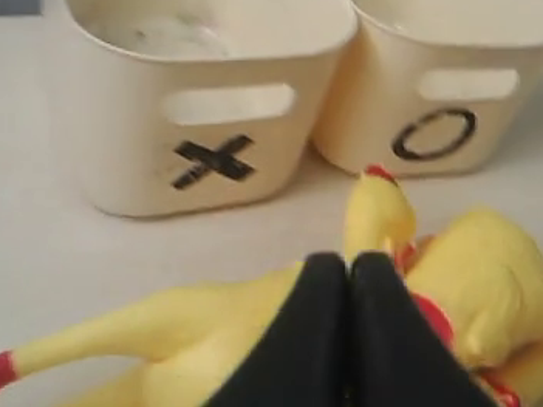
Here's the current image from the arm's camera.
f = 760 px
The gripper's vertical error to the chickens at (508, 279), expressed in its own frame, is 15 cm down.
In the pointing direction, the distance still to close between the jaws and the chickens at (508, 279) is 23 cm.
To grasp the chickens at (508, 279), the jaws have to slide right.
